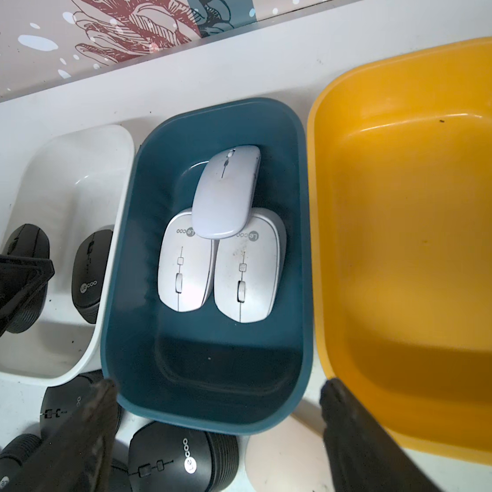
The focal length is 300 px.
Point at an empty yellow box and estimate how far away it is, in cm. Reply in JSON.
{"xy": [462, 239], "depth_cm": 22.9}
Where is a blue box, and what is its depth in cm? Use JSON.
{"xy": [211, 376], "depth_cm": 26.0}
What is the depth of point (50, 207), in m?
0.379
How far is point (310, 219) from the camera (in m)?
0.210
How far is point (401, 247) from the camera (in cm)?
24.2
